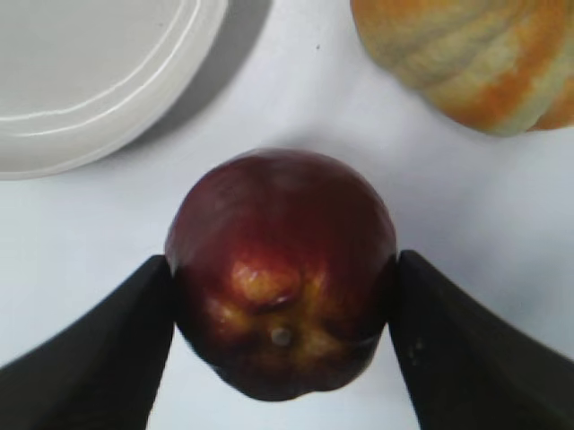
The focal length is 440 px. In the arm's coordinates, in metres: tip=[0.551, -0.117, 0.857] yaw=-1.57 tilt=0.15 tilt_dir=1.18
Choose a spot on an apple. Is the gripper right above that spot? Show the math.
Apple: at (280, 273)
Spot straight below the gripper: (284, 290)
Error right in the image ~ 0.001 m
Error up in the image ~ 0.017 m
Image right, in the arm's axes = (cos(yaw), sin(yaw)) = (cos(-1.57), sin(-1.57)) = (0.001, -1.000)
Image up, in the arm's axes = (-sin(yaw), cos(yaw)) = (1.000, 0.001)
Move = error right * image right + error up * image up = 0.001 * (0.001, -1.000) + 0.017 * (1.000, 0.001) = (0.017, -0.001) m
Goal = tip + move = (0.551, -0.117) + (0.017, -0.001) = (0.568, -0.118) m
Length of the move = sqrt(0.017**2 + (-0.001)**2) = 0.017 m
Lined up (within 0.02 m)? 0.017 < 0.02, so yes
